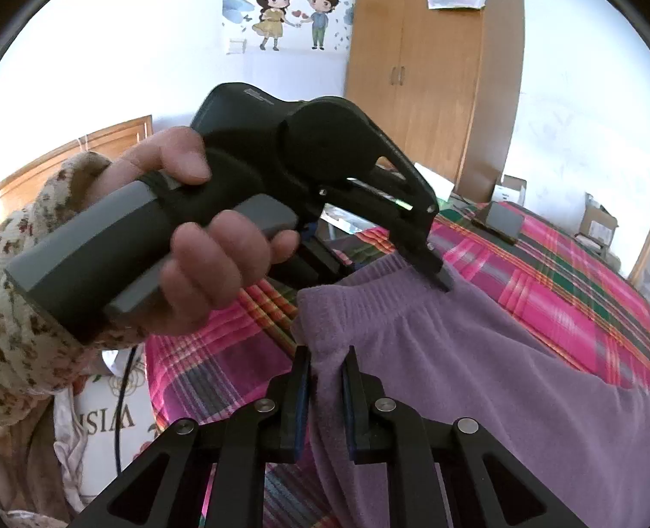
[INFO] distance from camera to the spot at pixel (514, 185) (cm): 118.3
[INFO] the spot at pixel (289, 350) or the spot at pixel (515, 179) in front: spot at pixel (289, 350)
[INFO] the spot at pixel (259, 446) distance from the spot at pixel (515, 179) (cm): 169.2
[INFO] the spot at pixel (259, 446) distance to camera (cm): 6.0
